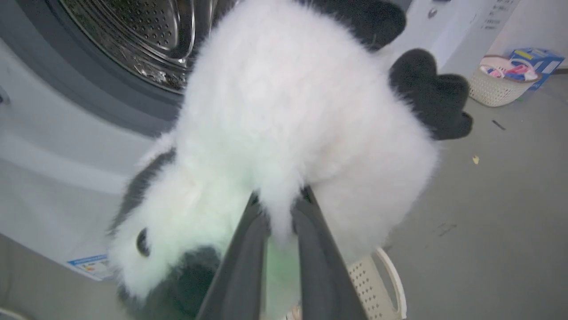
I need the actual distance from point (137, 150) to point (74, 10), not the on-screen one.
=> Looks like 5.5 inches.
What's the camera's distance to point (443, 179)?
=> It's 26.6 inches away.
How far from the camera would you say point (520, 233) is?
=> Around 21.8 inches.
Note to self: check how much farther point (476, 142) is from the camera than point (502, 228).
=> About 9.9 inches.
What distance separates point (137, 150) from the camera?
=> Close to 9.2 inches.
Which one is less deep in the scene, point (74, 10) or point (515, 238)?
=> Point (74, 10) is closer to the camera.
Measure how far point (502, 228) and point (443, 179) are from each other.
=> It comes to 7.4 inches.
